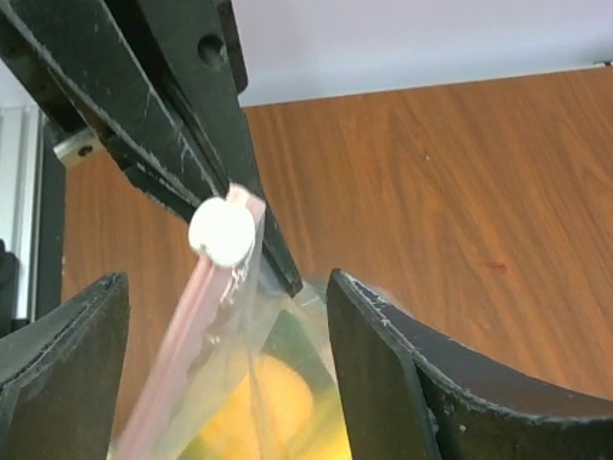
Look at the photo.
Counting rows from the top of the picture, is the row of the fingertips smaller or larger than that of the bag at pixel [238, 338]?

The row number is smaller for the fingertips.

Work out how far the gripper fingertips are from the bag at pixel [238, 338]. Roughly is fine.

I'd put it at 2 centimeters.

